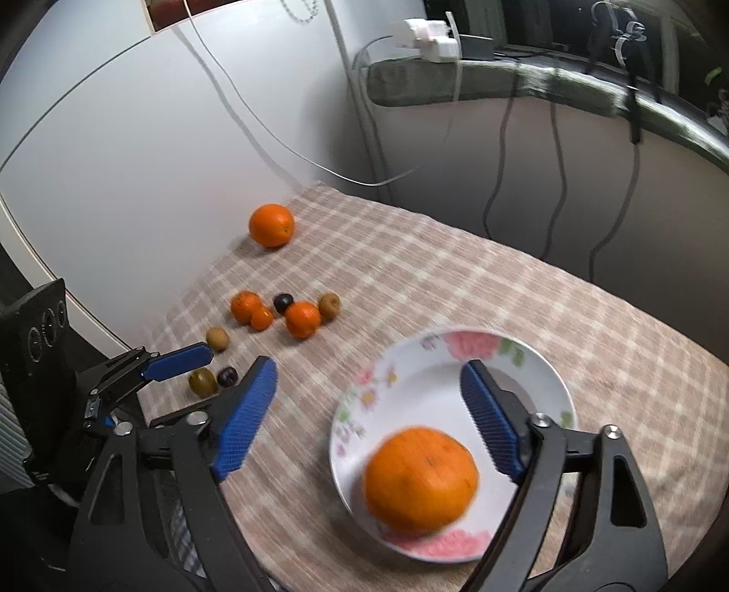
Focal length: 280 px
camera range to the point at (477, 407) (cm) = 9.2
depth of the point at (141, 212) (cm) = 30.4
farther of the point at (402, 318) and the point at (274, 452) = point at (402, 318)
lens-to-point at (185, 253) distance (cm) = 38.9
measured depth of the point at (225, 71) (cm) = 28.8
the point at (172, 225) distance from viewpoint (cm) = 35.2
